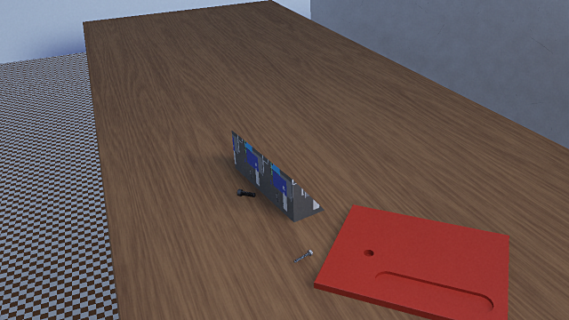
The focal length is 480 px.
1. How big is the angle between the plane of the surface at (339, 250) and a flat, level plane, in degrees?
0°
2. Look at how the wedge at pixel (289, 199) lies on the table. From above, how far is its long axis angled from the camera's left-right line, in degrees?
58°
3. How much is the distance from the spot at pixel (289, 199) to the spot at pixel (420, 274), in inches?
7 inches
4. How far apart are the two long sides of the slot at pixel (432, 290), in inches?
1 inch
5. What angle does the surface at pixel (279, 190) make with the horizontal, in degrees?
90°
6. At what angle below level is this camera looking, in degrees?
30°
